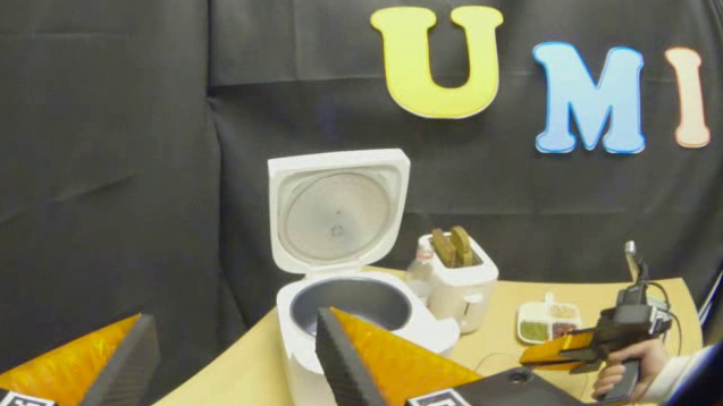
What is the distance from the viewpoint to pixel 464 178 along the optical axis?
995 mm

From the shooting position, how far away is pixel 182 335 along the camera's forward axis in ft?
3.365

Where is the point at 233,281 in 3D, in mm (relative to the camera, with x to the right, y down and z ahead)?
(-464, 351, 1288)

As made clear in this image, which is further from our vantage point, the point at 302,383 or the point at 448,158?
the point at 448,158

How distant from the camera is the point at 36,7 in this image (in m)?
0.411

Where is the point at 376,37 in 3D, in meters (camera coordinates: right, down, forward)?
(0.069, -0.506, 0.915)

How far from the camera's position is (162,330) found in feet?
3.079

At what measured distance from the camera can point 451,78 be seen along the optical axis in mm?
917

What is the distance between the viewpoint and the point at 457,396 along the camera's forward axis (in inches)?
3.37

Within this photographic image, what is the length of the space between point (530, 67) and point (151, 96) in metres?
1.038

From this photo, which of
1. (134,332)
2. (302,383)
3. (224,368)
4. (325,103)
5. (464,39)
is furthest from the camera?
(325,103)

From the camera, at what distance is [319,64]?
970mm

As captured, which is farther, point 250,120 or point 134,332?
point 250,120

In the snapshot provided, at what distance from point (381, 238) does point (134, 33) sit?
0.842 metres

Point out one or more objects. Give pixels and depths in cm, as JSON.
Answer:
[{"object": "open rice cooker", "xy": [347, 299], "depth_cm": 74.2}]

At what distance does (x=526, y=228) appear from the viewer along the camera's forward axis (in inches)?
39.35

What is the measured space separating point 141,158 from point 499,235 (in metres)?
1.034

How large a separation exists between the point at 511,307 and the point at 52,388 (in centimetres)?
95.4
